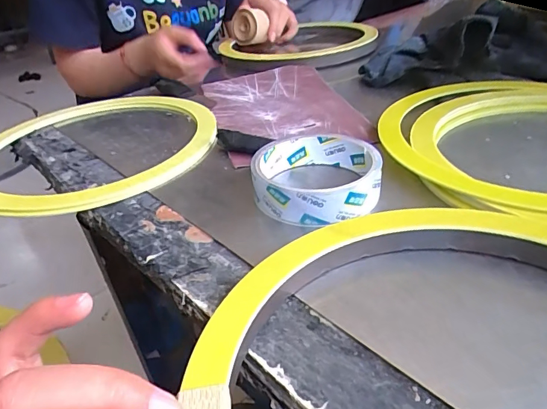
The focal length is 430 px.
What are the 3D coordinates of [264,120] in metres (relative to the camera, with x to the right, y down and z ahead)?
(-0.009, -0.082, 0.422)

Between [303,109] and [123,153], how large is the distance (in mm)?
176

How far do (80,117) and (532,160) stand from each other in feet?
1.41

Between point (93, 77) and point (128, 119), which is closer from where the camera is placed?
point (128, 119)

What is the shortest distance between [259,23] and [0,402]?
0.63 metres

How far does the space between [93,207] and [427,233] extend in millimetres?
227

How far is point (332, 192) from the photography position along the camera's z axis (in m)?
0.26

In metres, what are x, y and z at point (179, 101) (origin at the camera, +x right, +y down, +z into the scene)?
(-0.102, -0.111, 0.472)

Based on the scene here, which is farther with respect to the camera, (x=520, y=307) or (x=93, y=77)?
(x=93, y=77)

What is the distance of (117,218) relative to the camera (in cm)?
30.4

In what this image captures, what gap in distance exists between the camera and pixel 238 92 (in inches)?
19.56

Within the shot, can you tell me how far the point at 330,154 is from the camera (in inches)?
13.20

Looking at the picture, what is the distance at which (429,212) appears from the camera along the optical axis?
0.25 m

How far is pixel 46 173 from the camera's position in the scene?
0.38m

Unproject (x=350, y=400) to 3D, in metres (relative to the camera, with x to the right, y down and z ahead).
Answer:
(0.031, 0.080, 0.176)

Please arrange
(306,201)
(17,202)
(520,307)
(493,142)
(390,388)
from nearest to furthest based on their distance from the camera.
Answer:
(390,388), (520,307), (306,201), (17,202), (493,142)

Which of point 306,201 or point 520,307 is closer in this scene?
point 520,307

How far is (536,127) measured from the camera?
0.37 meters

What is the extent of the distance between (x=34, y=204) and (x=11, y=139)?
0.15 metres

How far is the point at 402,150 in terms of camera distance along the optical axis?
33.0 centimetres

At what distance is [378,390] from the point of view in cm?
17.9

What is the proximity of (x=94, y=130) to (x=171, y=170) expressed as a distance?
0.462 ft

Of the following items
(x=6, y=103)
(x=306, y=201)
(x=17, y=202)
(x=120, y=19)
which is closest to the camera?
(x=306, y=201)
